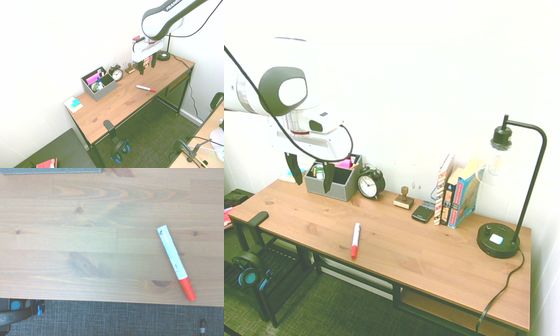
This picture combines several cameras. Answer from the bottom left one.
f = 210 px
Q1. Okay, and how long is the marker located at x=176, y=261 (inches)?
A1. about 5.2 in

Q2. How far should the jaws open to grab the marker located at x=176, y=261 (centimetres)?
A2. about 1.6 cm

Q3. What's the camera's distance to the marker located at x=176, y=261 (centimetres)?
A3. about 34.8 cm

